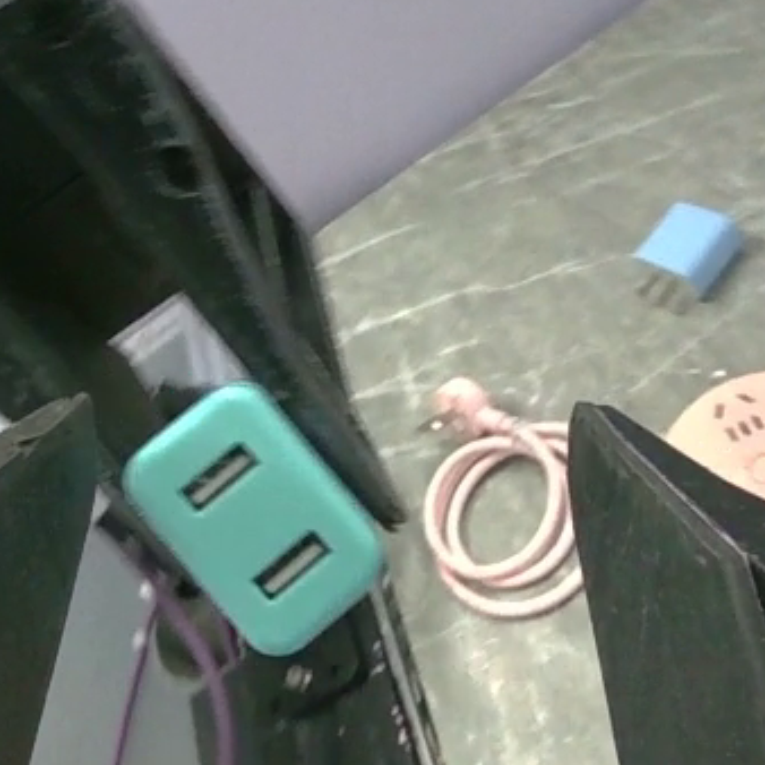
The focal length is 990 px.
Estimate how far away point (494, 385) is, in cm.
59.3
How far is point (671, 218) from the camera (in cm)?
55.4
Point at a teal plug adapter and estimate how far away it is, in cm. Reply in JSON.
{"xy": [245, 505], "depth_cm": 16.8}
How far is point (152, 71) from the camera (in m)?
0.166
